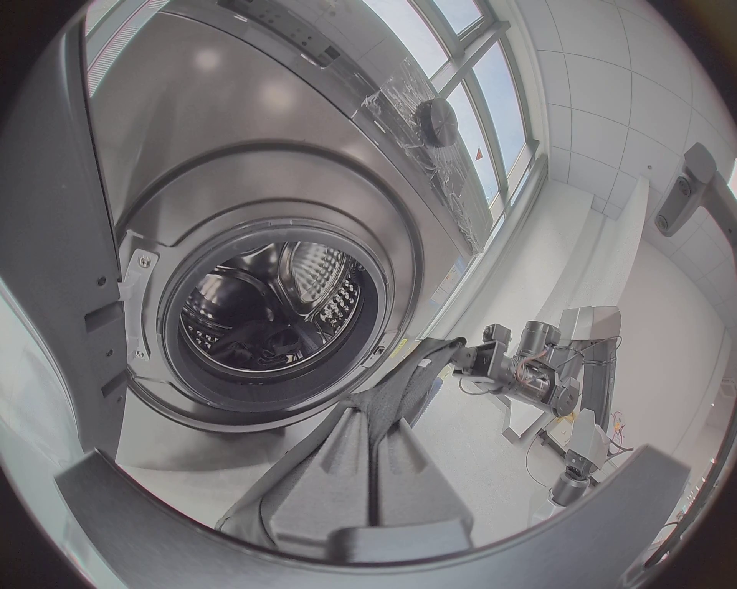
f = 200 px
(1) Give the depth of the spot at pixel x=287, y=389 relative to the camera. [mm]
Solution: Close to 344 mm.
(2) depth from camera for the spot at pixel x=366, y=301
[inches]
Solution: Its depth is about 13.9 in.
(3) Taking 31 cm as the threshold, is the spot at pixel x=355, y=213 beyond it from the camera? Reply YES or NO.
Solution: NO
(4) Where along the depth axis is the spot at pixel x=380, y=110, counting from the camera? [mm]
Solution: 146 mm, roughly.
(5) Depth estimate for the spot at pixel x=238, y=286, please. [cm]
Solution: Roughly 45.3 cm from the viewpoint.
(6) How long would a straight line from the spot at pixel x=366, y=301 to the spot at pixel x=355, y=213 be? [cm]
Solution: Roughly 17.4 cm in a straight line.
